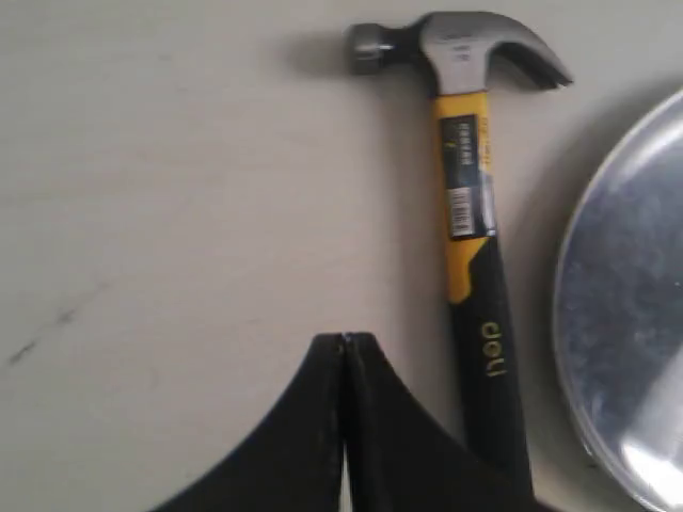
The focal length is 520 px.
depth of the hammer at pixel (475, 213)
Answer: 25.5 centimetres.
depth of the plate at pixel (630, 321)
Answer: 29.4 centimetres.
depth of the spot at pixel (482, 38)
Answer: 25.8 centimetres.
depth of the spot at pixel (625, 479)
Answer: 28.7 centimetres.
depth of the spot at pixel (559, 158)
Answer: 28.9 centimetres.
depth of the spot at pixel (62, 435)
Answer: 26.4 centimetres.
